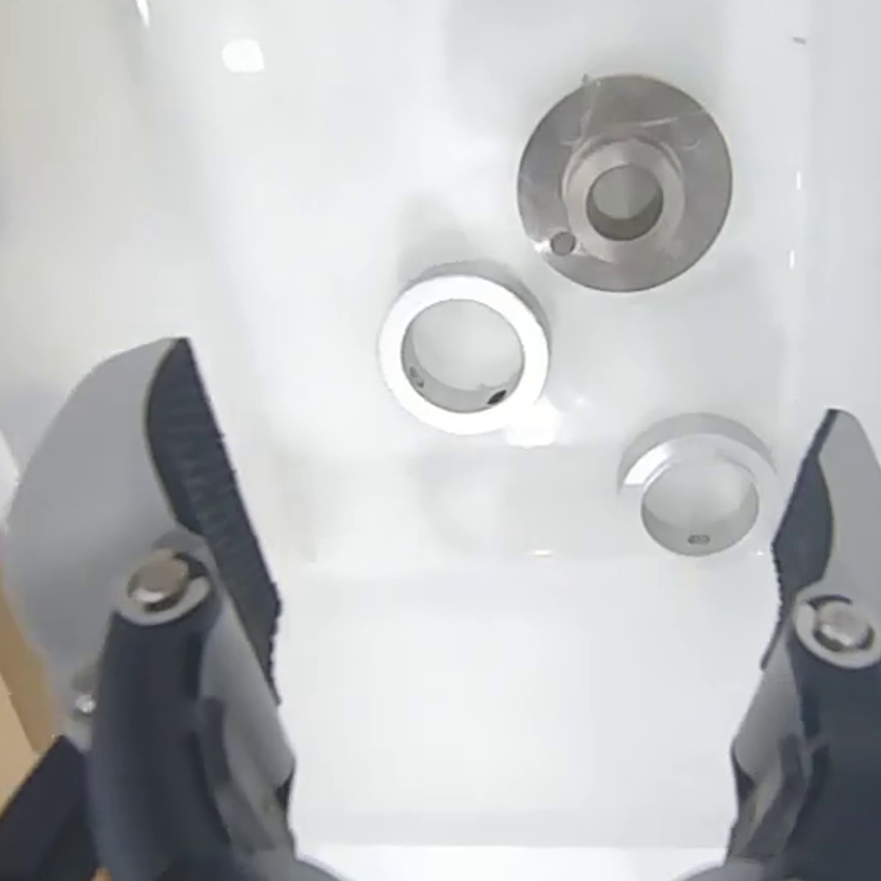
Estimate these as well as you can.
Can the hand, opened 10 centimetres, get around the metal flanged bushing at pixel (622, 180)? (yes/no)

Yes.

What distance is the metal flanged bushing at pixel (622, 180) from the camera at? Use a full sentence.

The distance between the lens and the metal flanged bushing at pixel (622, 180) is 20.9 centimetres.

